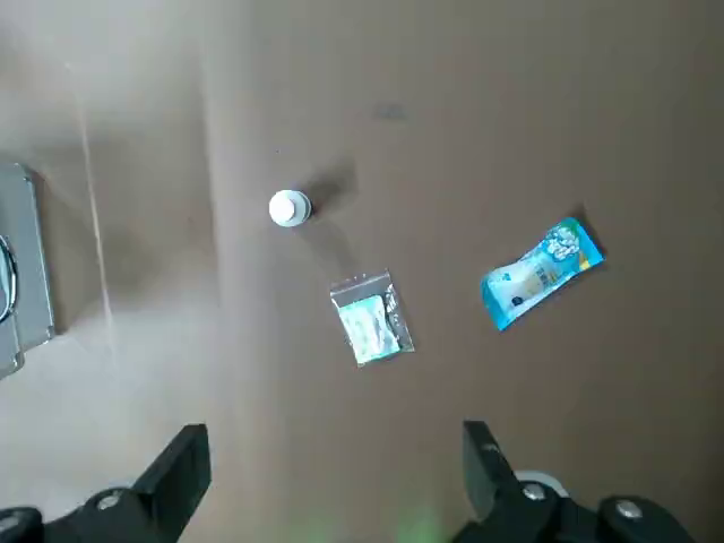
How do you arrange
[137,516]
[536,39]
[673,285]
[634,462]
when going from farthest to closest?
[634,462], [673,285], [536,39], [137,516]

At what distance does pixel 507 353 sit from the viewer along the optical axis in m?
0.642

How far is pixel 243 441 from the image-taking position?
0.667m

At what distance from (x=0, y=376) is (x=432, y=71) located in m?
0.682

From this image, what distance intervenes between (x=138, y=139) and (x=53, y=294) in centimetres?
26.0

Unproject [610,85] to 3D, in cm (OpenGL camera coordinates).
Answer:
(33.1, 25.2, -58.2)

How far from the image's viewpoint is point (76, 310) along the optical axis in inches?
25.05

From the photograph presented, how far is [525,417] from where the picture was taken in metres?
0.657

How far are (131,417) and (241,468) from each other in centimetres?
18.4

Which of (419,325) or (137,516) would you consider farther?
(419,325)

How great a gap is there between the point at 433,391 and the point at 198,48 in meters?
0.581

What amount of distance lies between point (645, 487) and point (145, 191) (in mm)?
868

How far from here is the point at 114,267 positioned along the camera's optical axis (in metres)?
0.626

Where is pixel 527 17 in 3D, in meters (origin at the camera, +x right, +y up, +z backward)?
(0.215, 0.336, -0.570)

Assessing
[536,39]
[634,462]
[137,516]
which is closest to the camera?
[137,516]

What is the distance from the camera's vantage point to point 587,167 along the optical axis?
599mm

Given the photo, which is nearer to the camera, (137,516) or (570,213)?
(137,516)

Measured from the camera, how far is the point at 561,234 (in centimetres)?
60.6

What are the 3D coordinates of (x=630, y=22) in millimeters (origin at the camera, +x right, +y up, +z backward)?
(350, 330, -570)

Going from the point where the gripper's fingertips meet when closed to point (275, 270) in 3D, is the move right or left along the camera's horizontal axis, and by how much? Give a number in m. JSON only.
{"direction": "left", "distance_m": 0.117}

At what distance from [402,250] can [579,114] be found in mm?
302

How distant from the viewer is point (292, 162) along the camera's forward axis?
23.66 inches

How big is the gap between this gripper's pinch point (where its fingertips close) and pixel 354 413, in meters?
0.526

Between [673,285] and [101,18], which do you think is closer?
[101,18]

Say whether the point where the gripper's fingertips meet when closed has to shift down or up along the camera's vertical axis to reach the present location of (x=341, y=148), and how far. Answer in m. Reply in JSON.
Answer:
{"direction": "up", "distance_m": 0.225}

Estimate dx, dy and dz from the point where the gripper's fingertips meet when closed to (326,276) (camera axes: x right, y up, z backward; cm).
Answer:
(-4.4, 5.0, -47.0)

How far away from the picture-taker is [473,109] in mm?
588
